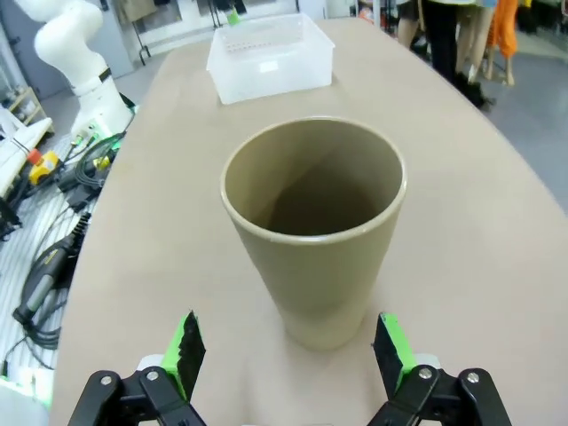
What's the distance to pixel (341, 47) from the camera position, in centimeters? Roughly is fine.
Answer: Depth: 64 centimeters.
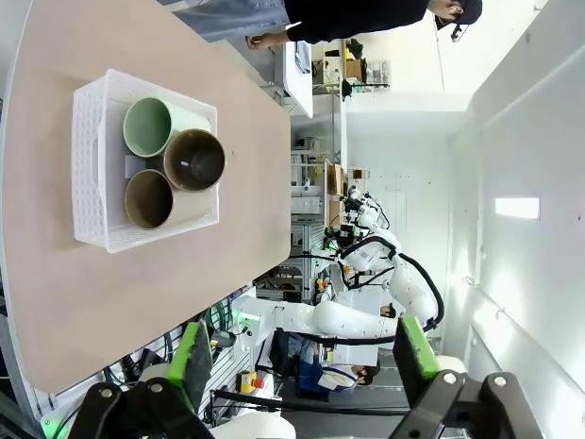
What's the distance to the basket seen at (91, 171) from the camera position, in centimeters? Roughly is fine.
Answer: Depth: 37 centimeters.
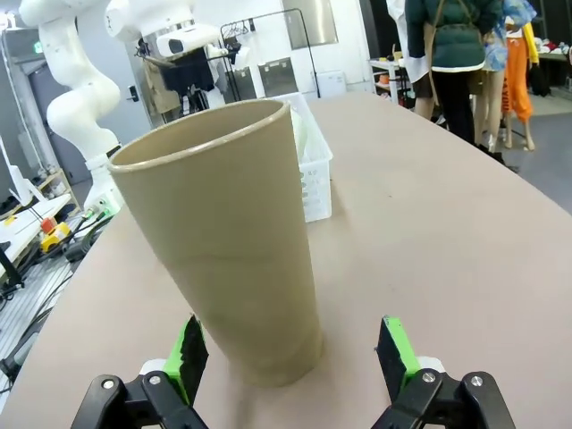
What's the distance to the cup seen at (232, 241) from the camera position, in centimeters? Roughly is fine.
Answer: Depth: 12 centimeters.
